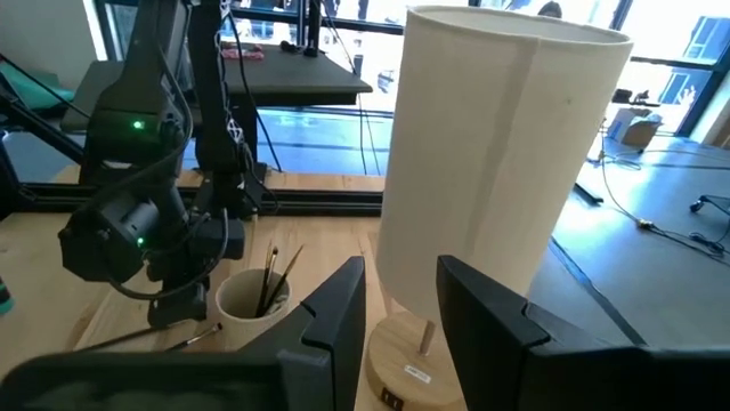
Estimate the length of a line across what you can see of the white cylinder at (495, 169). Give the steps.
Actual size: about 13.9 cm
Opposite edges: (390, 156), (574, 179)
Size in pixels = sqrt((574 - 390)^2 + (179 - 156)^2) = 185 px
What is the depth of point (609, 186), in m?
3.127
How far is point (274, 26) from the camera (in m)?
3.166
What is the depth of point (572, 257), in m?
2.198
